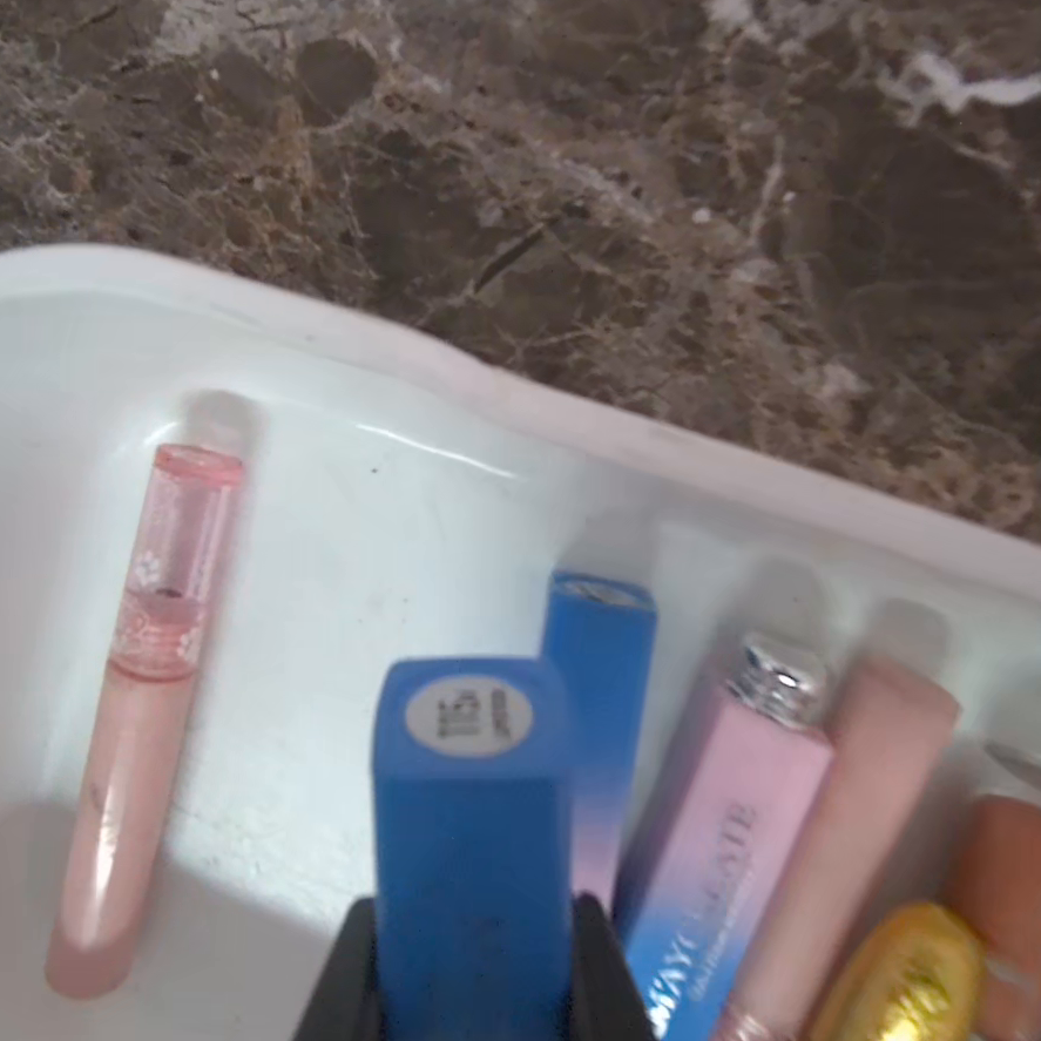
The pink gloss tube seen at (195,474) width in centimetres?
1.7

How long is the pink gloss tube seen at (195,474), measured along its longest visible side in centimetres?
10.6

